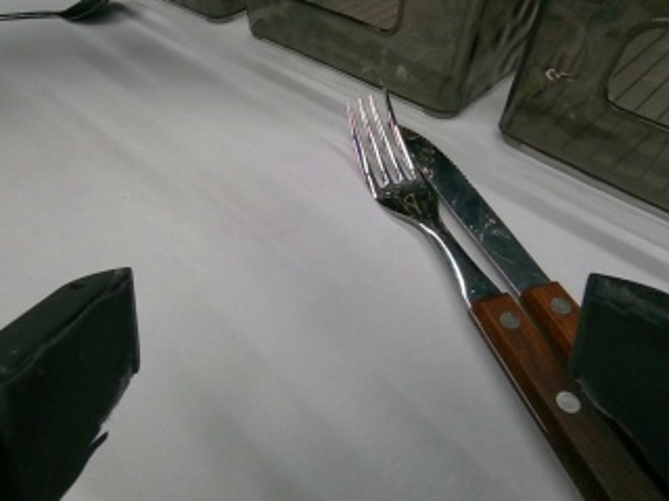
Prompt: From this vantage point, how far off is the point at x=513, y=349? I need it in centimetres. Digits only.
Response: 13.3

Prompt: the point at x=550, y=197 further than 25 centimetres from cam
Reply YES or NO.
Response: NO

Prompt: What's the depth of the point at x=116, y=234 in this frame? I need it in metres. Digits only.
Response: 0.172

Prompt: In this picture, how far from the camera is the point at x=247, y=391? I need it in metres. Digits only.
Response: 0.132

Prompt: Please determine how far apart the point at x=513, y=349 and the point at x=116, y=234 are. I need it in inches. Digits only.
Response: 5.7

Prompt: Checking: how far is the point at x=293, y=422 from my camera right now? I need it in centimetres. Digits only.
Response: 12.6

